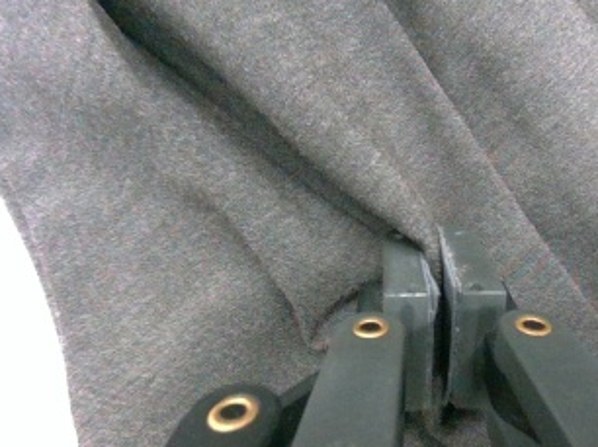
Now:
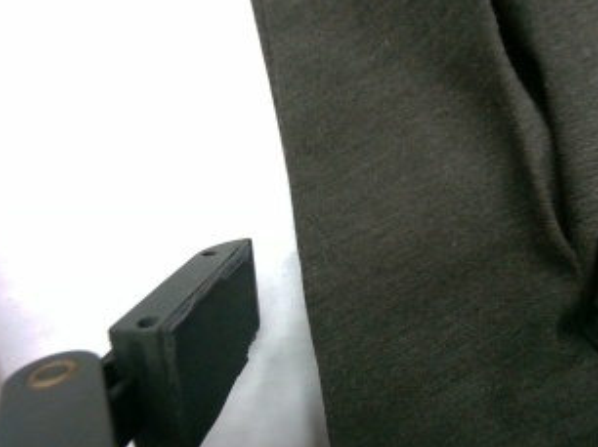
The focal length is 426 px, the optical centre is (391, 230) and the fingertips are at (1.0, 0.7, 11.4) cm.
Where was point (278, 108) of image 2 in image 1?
[43, 272]
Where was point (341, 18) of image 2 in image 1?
[79, 166]
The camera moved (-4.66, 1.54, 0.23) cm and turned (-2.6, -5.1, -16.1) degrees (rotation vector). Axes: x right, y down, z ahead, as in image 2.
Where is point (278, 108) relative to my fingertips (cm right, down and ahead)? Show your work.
In image 1: (43, 272)
Lens distortion: small
With the camera's turn undone = (43, 272) rotated by (2.6, 5.1, 16.1) degrees = (106, 164)
Shift in x = 106 - 278 = -172 px
Pixels from centre = 106 - 391 = -285 px
Depth = (focal length · move right - pixels from centre · move ahead) / shift = (426 · (-4.66) - (-285) · 0.23) / (-172) = (-1985.16 - (-65.55)) / (-172) = -1919.61 / (-172) = 11.2 cm
Right of the camera = (x - centre x) · depth / focal length = (278 - 391) · 11.2 / 426 = -3.0 cm
Down from the camera = (y - centre y) · depth / focal length = (108 - 230) · 11.2 / 426 = -3.2 cm
Offset = (right, down, depth) - fingertips = (-3.0, -3.2, 11.2) - (1.0, 0.7, 11.4) = (-4.0, -3.9, -0.2) cm
Between the fingers? no
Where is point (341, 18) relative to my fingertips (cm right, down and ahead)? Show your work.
In image 1: (79, 166)
Lens distortion: small
With the camera's turn undone = (79, 166) rotated by (2.6, 5.1, 16.1) degrees = (161, 75)
Shift in x = 161 - 341 = -180 px
Pixels from centre = 161 - 391 = -230 px
Depth = (focal length · move right - pixels from centre · move ahead) / shift = (426 · (-4.66) - (-230) · 0.23) / (-180) = (-1985.16 - (-52.9)) / (-180) = -1932.26 / (-180) = 10.7 cm
Right of the camera = (x - centre x) · depth / focal length = (341 - 391) · 10.7 / 426 = -1.3 cm
Down from the camera = (y - centre y) · depth / focal length = (18 - 230) · 10.7 / 426 = -5.3 cm
Offset = (right, down, depth) - fingertips = (-1.3, -5.3, 10.7) - (1.0, 0.7, 11.4) = (-2.3, -6.0, -0.7) cm
Between the fingers? no
